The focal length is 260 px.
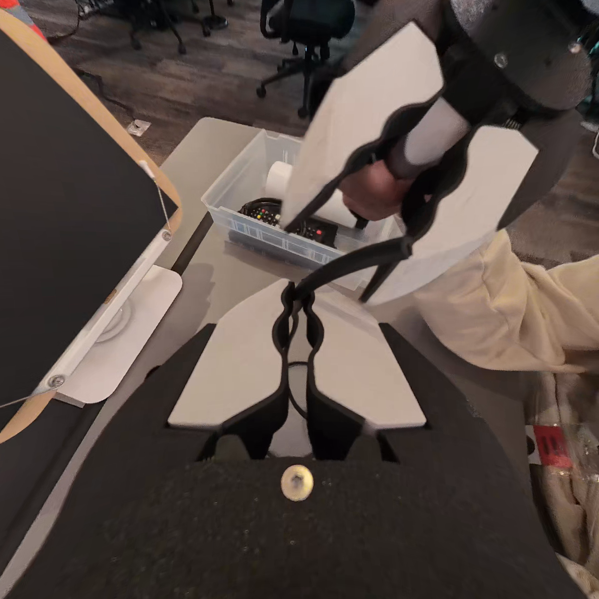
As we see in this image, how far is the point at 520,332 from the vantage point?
331 mm

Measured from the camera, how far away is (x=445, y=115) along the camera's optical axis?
0.121 metres

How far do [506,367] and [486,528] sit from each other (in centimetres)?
39.9

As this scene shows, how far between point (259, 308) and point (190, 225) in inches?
18.89

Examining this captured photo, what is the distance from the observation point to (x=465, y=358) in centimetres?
37.7

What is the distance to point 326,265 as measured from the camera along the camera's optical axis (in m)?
0.097

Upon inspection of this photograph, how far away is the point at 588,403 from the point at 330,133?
54.9cm

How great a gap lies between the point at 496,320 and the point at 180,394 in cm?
36.0

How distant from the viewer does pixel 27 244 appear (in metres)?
0.235

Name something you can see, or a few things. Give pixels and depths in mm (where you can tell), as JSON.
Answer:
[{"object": "thin black flexible cable", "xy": [352, 262]}, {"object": "clear plastic bin", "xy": [246, 178]}, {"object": "grey table", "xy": [205, 269], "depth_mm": 468}]

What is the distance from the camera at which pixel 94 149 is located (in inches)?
10.83

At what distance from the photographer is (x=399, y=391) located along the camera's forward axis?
0.070 meters

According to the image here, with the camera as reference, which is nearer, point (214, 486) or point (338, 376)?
point (214, 486)

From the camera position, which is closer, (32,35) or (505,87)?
(505,87)

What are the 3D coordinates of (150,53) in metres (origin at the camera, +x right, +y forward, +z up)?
(-1.233, 2.180, 2.038)

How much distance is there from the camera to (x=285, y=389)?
0.072 metres

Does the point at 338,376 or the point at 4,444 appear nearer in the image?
the point at 338,376

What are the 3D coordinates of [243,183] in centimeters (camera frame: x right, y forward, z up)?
(-10.6, 49.2, 21.8)
